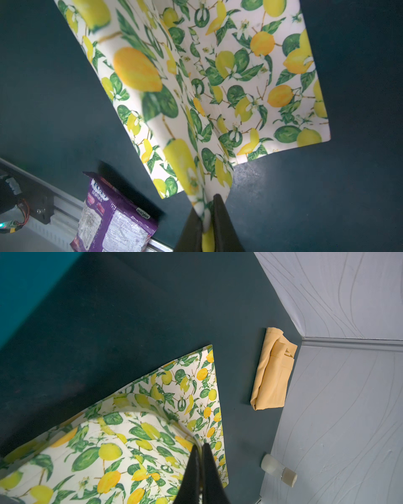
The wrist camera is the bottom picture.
the mustard-yellow skirt at pixel (272, 371) range from camera ... 0.380 meters
closer to camera (pixel (47, 323) vs pixel (90, 436)) ... pixel (47, 323)
pixel (173, 286)/pixel (353, 306) closer to camera ... pixel (173, 286)
depth of pixel (312, 282) ... 0.331 meters
lens-to-pixel (150, 307) distance ... 0.178 meters
true distance the mustard-yellow skirt at pixel (272, 371) to pixel (173, 286) ... 0.315 meters
